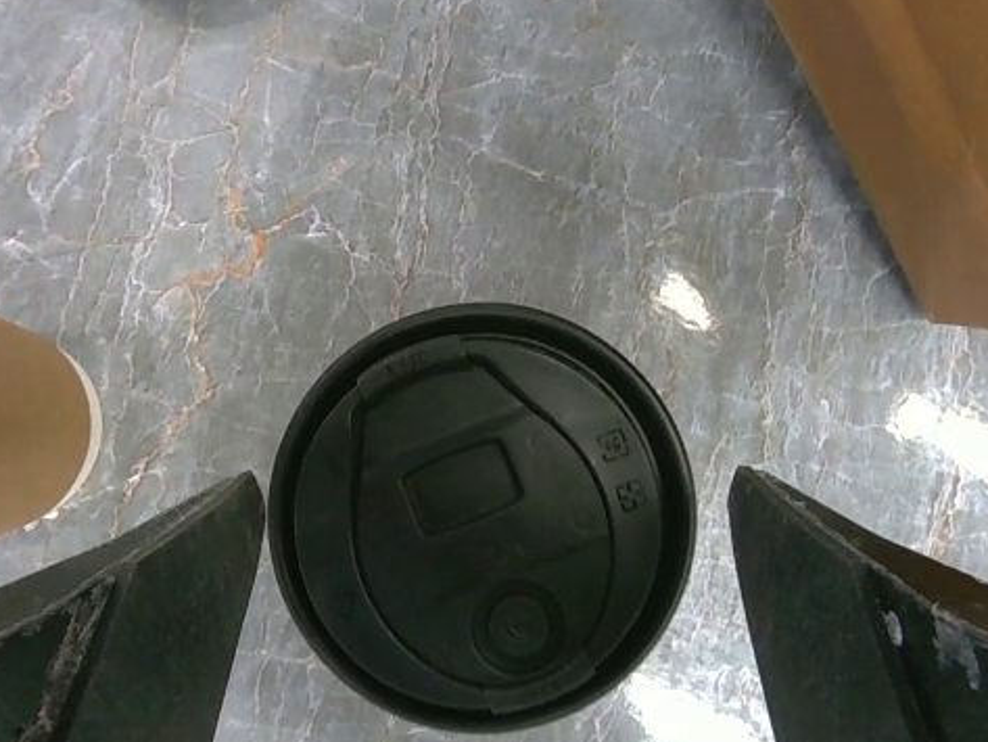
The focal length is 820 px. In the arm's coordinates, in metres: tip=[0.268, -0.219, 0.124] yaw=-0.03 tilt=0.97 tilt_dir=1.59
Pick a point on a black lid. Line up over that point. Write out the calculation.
Black lid: pixel (483, 498)
Spot straight below the gripper: (497, 492)
Error right in the picture ≈ -0.002 m
Error up in the picture ≈ -0.001 m
Picture right, in the arm's axes = (cos(yaw), sin(yaw)) = (cos(-0.03), sin(-0.03)) = (1.000, -0.030)
Picture up, in the arm's axes = (-sin(yaw), cos(yaw)) = (0.030, 1.000)
Move = error right · picture right + error up · picture up = -0.002 · (1.000, -0.030) + (-0.001) · (0.030, 1.000) = (-0.002, -0.001) m
Target = tip + move = (0.268, -0.219) + (-0.002, -0.001) = (0.266, -0.220) m
Length of the move = √((-0.002)² + (-0.001)²) = 0.002 m
Already lined up (within 0.02 m)? 0.002 < 0.02, so yes
